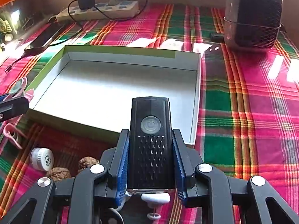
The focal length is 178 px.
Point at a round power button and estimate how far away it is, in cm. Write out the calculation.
Pixel: (150, 128)
Edge pixels: (140, 125), (160, 125)
Span in the image = 160 - 140 = 20 px
Actual span: about 1.3 cm
Distance from the camera = focal length * actual span / span in the image = 178 * 1.3 / 20 = 11.6 cm
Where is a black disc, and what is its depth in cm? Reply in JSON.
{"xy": [115, 223], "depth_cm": 12.2}
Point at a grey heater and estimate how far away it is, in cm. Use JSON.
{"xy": [252, 18], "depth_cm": 25.2}
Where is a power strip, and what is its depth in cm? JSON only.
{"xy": [96, 13], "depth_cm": 45.0}
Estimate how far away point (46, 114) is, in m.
0.191
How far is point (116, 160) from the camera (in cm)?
8.2
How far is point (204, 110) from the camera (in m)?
0.224
